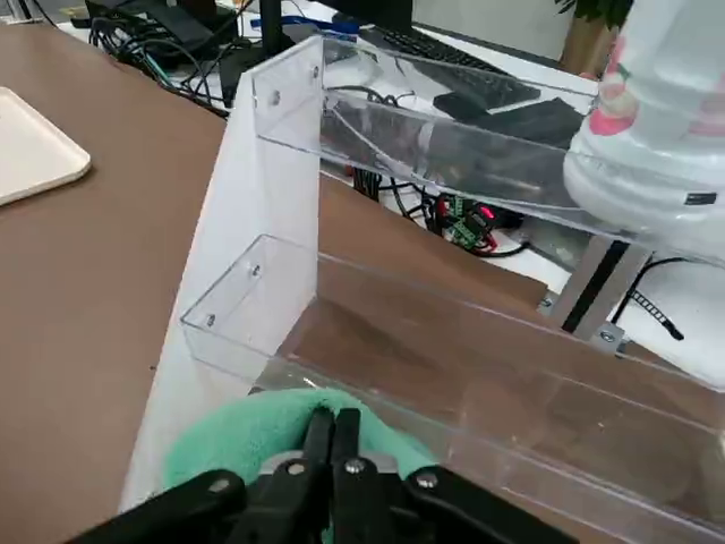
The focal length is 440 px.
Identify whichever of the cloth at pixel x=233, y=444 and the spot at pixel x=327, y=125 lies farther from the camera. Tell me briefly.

Looks like the spot at pixel x=327, y=125.

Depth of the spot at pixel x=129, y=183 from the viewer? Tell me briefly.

Close to 0.503 m.

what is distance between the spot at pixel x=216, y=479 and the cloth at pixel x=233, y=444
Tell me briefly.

Best guess: 0.045 m.

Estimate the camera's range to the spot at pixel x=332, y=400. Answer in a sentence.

The spot at pixel x=332, y=400 sits about 0.151 m away.

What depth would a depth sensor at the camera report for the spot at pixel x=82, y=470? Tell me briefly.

Depth: 0.275 m.

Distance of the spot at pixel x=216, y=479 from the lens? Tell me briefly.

Roughly 0.103 m.

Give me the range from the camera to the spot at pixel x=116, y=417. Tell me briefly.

Roughly 0.302 m from the viewpoint.

